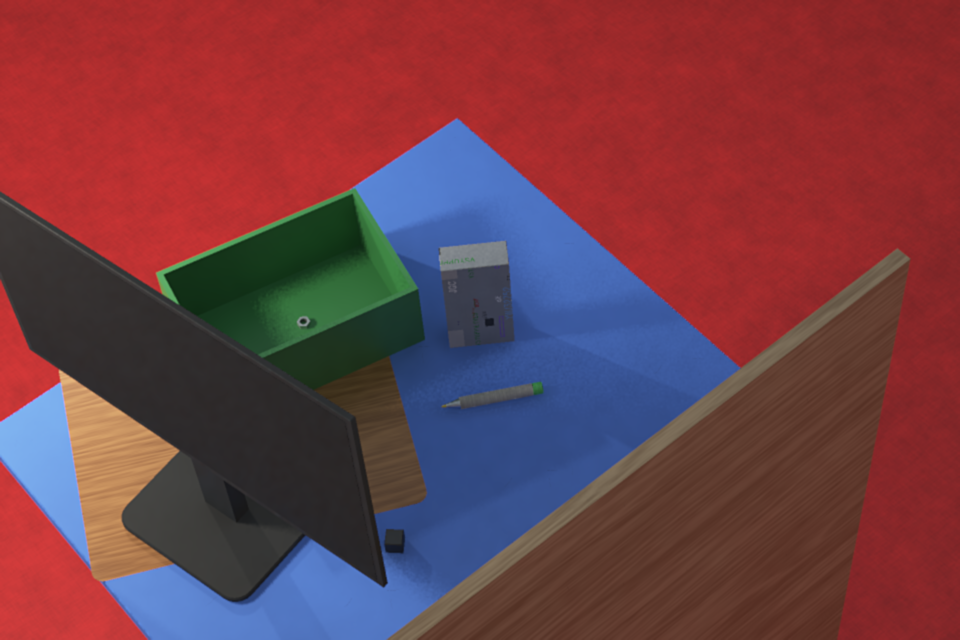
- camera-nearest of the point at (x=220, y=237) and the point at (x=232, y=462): point at (x=232, y=462)
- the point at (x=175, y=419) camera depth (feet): 8.2
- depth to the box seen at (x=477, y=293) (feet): 8.9
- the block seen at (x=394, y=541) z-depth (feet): 8.6
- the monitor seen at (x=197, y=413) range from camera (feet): 8.0
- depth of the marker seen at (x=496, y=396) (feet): 9.0
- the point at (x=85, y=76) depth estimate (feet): 13.9
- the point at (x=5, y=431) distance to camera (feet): 9.1
